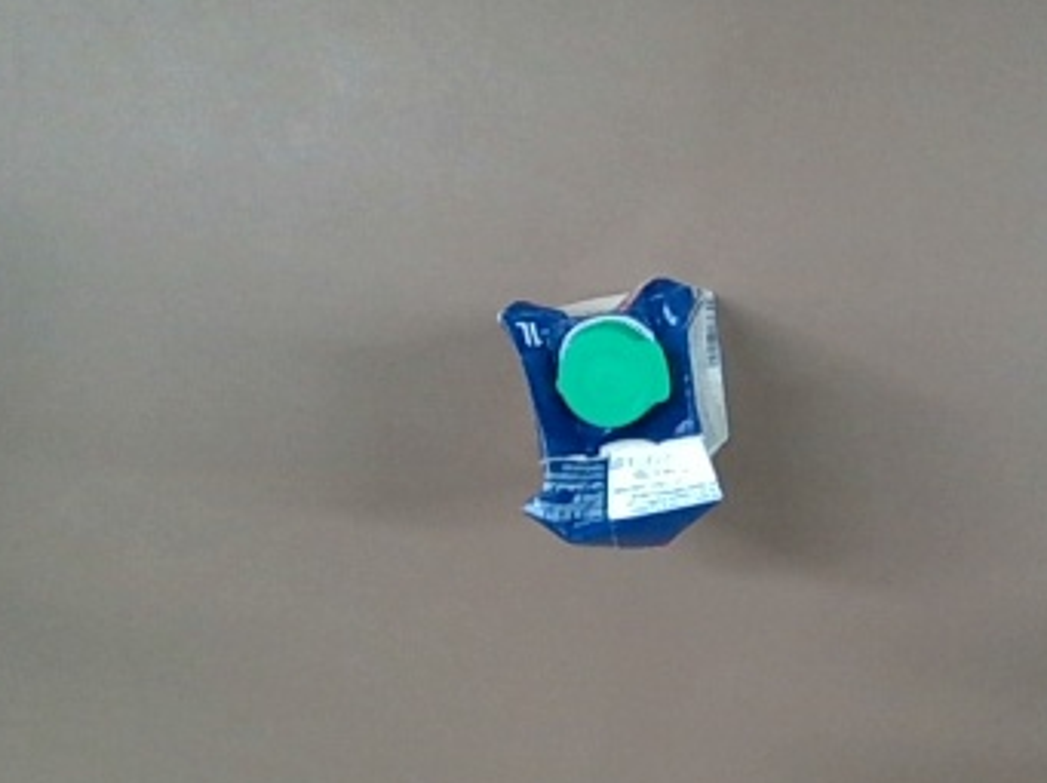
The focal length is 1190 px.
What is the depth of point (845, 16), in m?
0.526
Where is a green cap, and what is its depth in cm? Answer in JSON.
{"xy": [615, 376], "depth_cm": 35.4}
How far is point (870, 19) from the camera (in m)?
0.526
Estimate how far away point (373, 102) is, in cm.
53.7
